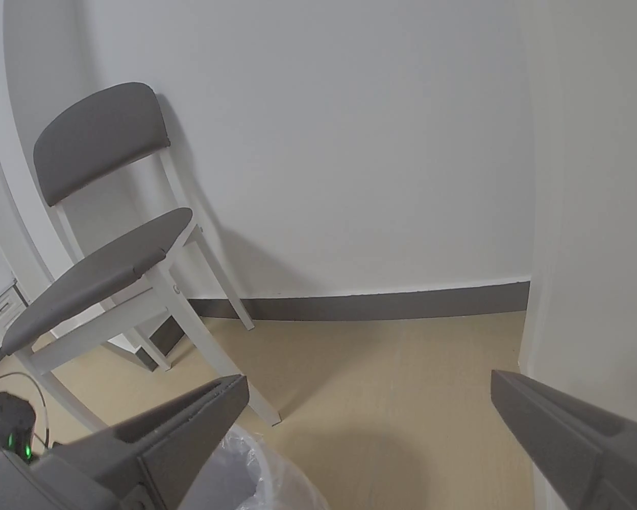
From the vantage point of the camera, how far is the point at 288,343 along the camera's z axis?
2.432ft

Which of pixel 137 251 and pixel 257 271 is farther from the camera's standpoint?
pixel 257 271

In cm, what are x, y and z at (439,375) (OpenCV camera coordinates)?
(24.5, 25.7, 49.0)

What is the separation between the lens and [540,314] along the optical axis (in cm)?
23.0

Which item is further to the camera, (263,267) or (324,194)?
(263,267)

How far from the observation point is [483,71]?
1.053ft

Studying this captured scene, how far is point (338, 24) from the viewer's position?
1.204ft

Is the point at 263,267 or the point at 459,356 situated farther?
the point at 263,267

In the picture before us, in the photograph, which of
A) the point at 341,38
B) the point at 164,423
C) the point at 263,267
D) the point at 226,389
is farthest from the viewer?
the point at 263,267

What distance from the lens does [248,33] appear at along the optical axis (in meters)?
0.427

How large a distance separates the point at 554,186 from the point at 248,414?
2.321ft

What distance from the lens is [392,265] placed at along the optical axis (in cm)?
59.0

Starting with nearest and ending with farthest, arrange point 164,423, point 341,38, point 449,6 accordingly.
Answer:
point 164,423 → point 449,6 → point 341,38

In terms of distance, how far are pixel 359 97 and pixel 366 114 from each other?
3.4cm

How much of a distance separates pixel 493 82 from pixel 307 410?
734 millimetres

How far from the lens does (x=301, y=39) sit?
1.319 ft

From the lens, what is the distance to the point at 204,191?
682 millimetres

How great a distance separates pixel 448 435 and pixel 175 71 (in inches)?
37.78

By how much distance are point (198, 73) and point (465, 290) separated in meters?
0.788

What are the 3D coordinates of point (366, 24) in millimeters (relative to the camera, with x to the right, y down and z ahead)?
(66, -390, 351)

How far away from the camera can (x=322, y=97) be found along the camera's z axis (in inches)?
17.75

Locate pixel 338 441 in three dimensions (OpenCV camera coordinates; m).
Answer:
(0.027, 0.362, 0.453)

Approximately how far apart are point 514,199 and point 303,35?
1.650 ft
